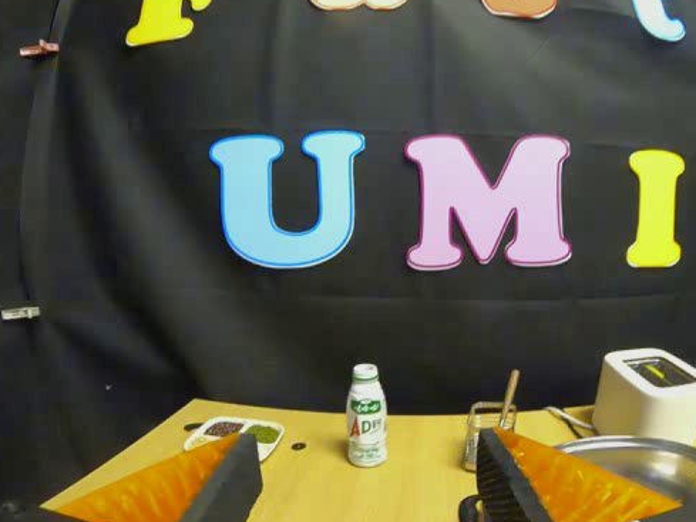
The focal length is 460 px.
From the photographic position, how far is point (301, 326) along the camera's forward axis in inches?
38.18

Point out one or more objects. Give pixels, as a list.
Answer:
- pot (666,462)

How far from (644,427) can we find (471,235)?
557 millimetres

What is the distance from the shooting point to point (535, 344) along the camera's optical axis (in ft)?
3.01

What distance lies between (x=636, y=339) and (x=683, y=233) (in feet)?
1.00

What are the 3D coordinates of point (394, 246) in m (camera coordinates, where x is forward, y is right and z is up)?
(0.945, 0.098, 0.033)

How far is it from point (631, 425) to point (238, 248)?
83.6 centimetres

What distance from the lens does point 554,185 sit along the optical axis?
0.89 m

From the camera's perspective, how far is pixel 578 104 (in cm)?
87.0

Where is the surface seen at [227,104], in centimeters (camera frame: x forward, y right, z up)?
(94.1, -27.5, 39.4)

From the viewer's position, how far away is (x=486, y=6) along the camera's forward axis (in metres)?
0.88

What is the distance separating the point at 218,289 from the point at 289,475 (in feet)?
1.58

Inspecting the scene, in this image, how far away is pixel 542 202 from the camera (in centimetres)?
89.7

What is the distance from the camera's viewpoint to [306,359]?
973 millimetres

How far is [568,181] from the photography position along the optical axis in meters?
0.89
